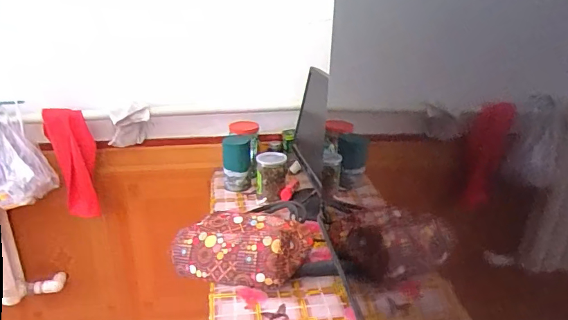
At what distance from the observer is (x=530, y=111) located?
1554 millimetres

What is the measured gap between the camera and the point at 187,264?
3.033ft

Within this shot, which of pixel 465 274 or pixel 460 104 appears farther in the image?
pixel 465 274

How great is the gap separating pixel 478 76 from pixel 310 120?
21.77 inches

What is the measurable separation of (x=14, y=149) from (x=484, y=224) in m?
1.674

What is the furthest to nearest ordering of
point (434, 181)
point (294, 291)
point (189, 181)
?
point (434, 181) > point (189, 181) > point (294, 291)

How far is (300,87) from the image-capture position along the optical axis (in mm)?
1357

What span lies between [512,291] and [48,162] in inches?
71.98

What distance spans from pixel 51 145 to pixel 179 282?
720 mm

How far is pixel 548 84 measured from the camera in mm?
1476

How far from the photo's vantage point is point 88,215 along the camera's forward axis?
1.382m

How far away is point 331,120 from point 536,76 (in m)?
0.695

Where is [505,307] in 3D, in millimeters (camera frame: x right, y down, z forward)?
(941, 626, 1831)

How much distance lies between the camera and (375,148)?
1.582 meters

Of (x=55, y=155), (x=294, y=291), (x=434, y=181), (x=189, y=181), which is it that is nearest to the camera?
(x=294, y=291)

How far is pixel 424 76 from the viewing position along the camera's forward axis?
133.7 cm

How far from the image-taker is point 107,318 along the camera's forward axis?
1.675 meters

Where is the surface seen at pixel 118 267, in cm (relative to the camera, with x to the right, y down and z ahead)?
(-61.3, 39.7, 159.7)

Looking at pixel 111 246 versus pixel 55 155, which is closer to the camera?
pixel 55 155

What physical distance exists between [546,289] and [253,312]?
4.906 ft

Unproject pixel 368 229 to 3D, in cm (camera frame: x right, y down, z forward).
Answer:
(18.7, 15.4, 95.5)

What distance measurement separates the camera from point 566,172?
1585mm

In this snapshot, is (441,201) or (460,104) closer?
(460,104)
